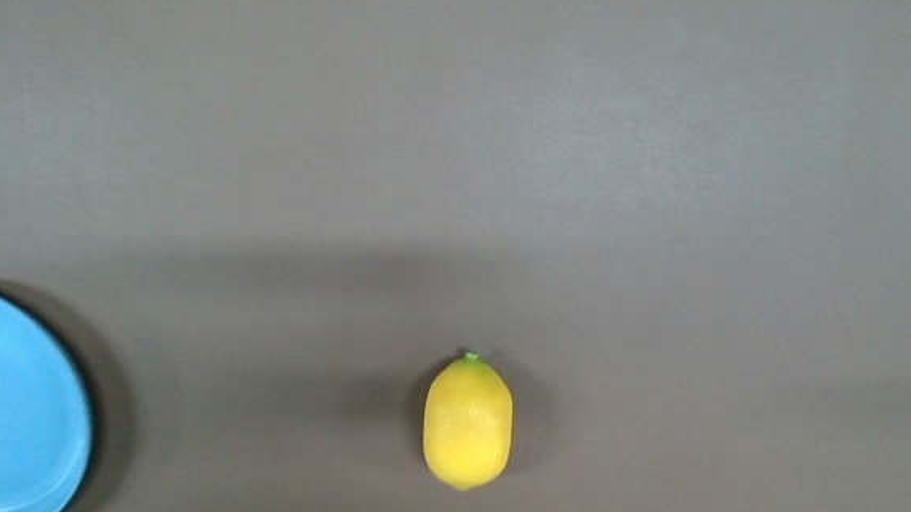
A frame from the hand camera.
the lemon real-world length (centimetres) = 9.0
